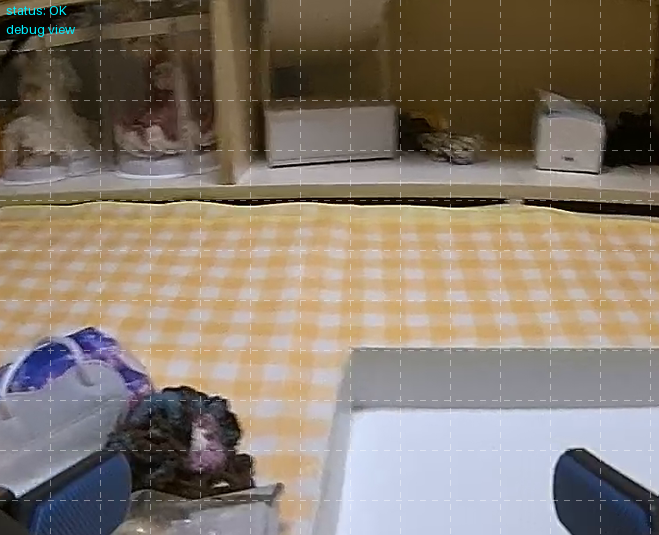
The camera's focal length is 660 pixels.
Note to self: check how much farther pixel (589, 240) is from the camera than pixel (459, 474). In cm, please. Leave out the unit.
28.9
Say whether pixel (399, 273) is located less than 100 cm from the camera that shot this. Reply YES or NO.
YES
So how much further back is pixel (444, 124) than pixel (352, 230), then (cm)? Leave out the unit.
23.0
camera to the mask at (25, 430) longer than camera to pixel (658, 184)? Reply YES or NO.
NO
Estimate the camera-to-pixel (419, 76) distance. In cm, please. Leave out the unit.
97.5
